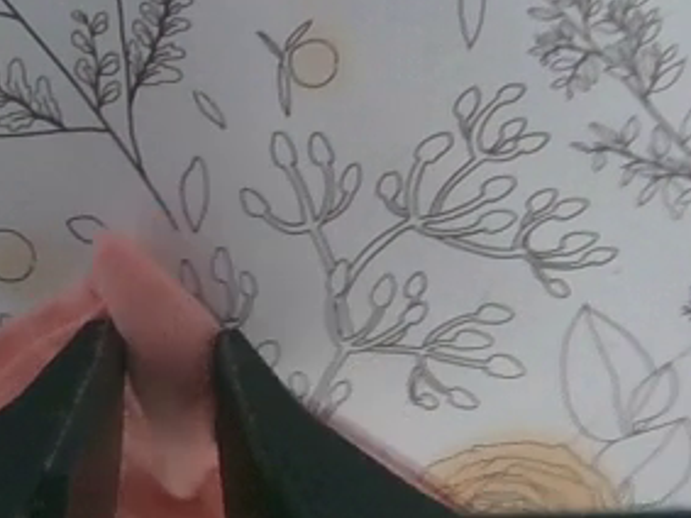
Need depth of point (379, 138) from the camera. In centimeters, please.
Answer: About 13.9 centimeters.
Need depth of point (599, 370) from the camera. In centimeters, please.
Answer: About 16.0 centimeters.
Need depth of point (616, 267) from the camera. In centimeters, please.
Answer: About 15.2 centimeters.
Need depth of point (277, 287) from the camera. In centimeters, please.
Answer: About 14.8 centimeters.
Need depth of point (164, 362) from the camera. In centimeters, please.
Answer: About 14.9 centimeters.
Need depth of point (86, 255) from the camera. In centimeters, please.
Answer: About 14.2 centimeters.
